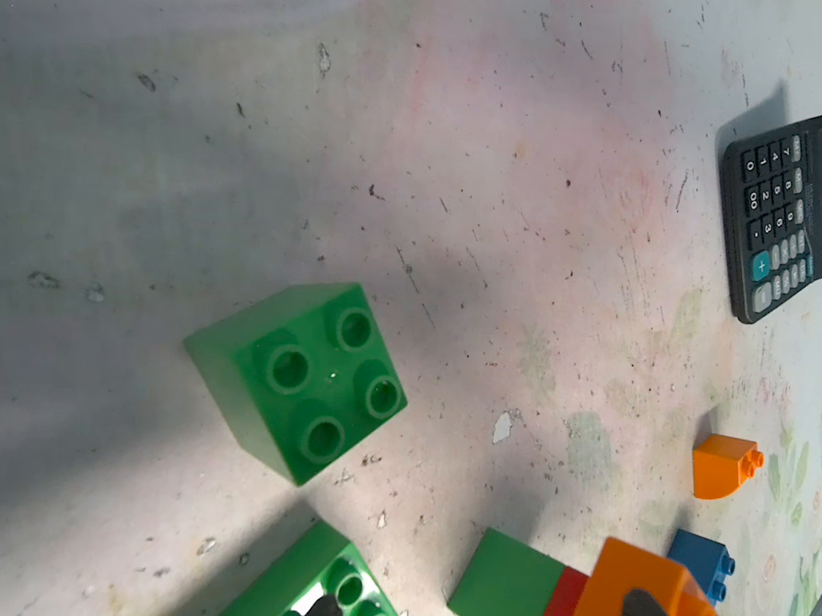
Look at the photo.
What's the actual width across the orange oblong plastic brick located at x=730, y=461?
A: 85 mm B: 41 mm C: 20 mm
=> B: 41 mm
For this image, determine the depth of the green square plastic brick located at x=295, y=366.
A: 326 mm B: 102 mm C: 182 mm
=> B: 102 mm
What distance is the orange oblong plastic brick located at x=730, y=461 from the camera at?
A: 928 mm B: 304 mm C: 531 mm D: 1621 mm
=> B: 304 mm
